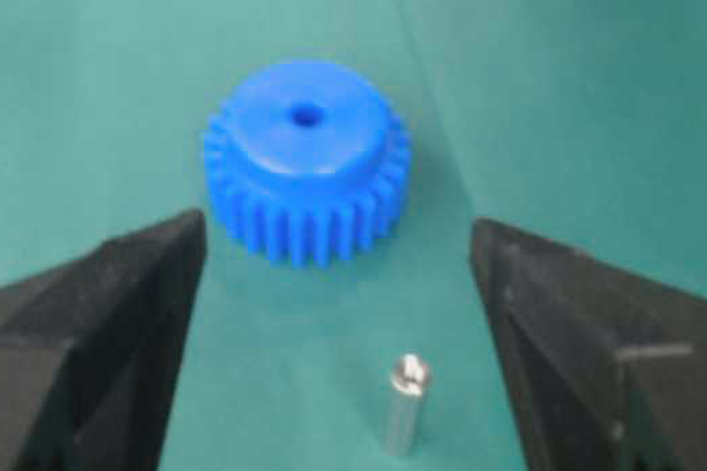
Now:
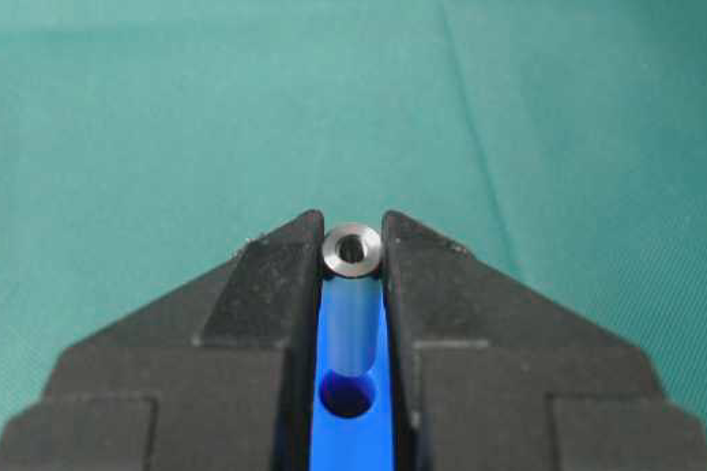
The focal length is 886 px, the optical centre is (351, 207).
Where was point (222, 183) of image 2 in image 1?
[219, 40]
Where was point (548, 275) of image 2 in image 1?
[450, 91]
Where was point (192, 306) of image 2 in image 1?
on the gripper
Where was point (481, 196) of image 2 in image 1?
[404, 46]
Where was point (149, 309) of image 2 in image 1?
on the gripper
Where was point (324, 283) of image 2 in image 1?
moved
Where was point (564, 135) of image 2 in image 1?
[464, 10]
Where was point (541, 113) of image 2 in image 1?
out of view
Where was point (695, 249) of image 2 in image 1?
[554, 75]
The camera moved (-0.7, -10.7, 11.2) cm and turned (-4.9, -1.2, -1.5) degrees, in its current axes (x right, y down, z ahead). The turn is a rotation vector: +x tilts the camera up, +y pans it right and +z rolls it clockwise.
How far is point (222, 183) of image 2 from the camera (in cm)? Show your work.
Same point in image 1: (219, 40)
Lens distortion: small
With the camera's turn undone = (219, 40) rotated by (4.9, 1.2, 1.5) degrees = (241, -43)
Parallax in y = -43 - 183 = -226 px
Pixels from centre = -43 - 207 = -250 px
Depth = (focal length * move down - pixels from centre * move ahead) / parallax = (886 * (-10.7) - (-250) * 11.2) / (-226) = (-9480.2 - (-2800)) / (-226) = -6680.2 / (-226) = 29.6 cm
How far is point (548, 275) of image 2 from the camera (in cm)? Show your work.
Same point in image 1: (450, 91)
Lens distortion: small
With the camera's turn undone = (450, 91) rotated by (4.9, 1.2, 1.5) degrees = (475, 15)
Parallax in y = 15 - 275 = -260 px
Pixels from centre = 15 - 207 = -192 px
Depth = (focal length * move down - pixels from centre * move ahead) / parallax = (886 * (-10.7) - (-192) * 11.2) / (-260) = (-9480.2 - (-2150.4)) / (-260) = -7329.8 / (-260) = 28.2 cm
